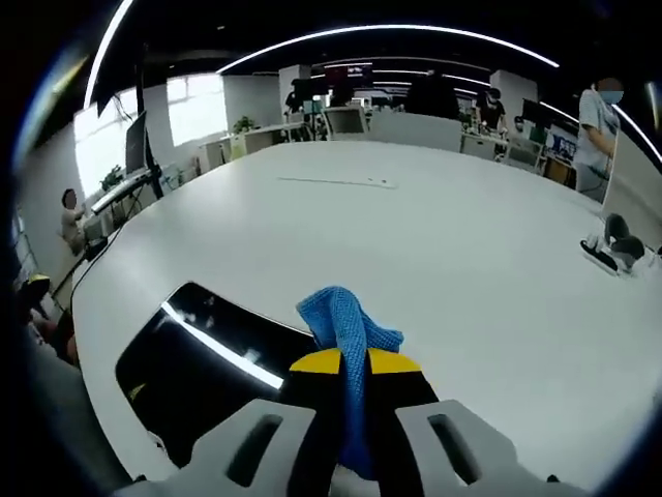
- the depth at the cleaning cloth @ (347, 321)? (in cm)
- 10.9 cm
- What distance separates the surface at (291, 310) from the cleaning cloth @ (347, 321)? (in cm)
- 8.8 cm
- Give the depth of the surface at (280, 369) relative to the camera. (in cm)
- 13.2 cm
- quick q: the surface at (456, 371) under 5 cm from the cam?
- no
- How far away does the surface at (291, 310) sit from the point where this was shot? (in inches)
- 7.1 in
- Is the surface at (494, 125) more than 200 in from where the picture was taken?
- no
